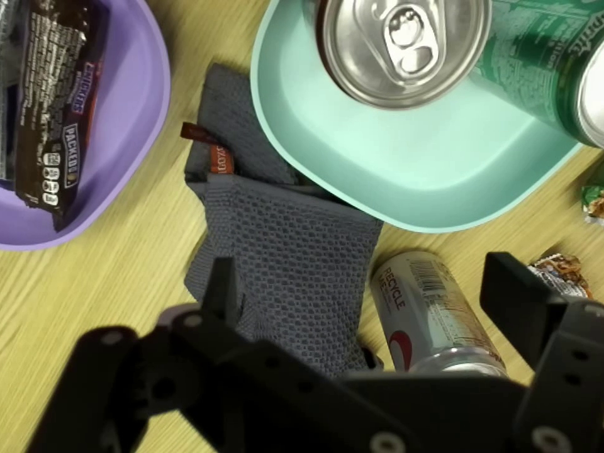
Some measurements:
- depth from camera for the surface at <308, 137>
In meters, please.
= 0.275
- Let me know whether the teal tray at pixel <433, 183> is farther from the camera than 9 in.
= yes
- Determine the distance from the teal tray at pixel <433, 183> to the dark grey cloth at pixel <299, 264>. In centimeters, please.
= 10.3
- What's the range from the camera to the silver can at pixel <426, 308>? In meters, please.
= 0.275
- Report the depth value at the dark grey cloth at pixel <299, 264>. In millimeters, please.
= 280
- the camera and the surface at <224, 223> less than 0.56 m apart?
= yes
